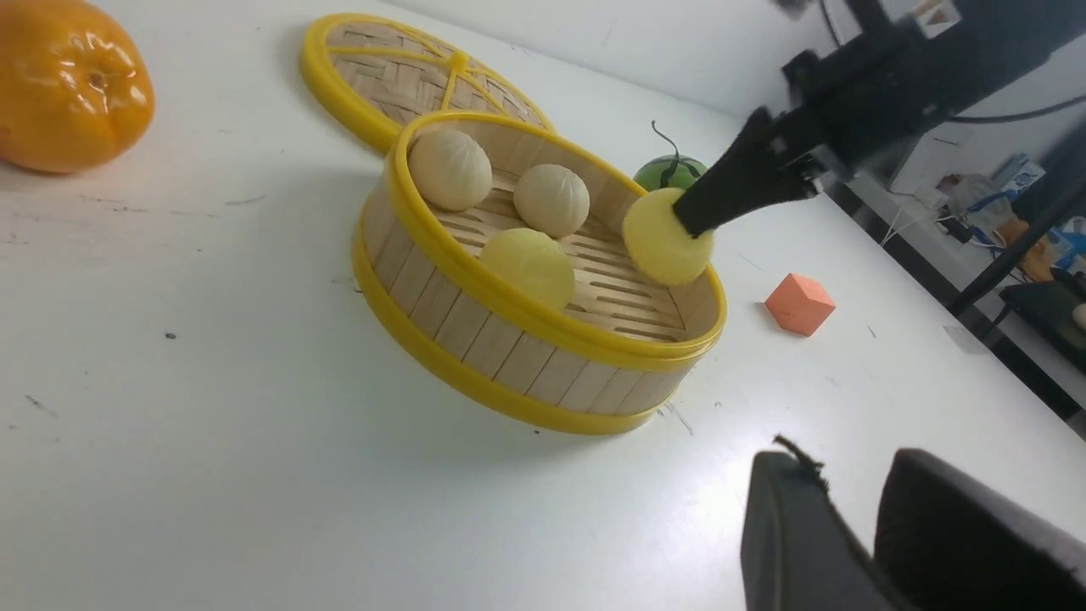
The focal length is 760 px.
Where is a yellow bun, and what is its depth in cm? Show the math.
Position in the image: (668, 255)
Endpoints: (639, 198), (694, 279)
Apparent span = √((694 - 639)² + (279 - 198)²) = 98 px
Real span ≈ 6.0 cm
Distance = focal length × real span / apparent span = 760 × 6.0 / 98 = 46.5 cm
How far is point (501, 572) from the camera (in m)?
0.318
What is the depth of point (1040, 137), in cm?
150.5
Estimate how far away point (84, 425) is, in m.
0.278
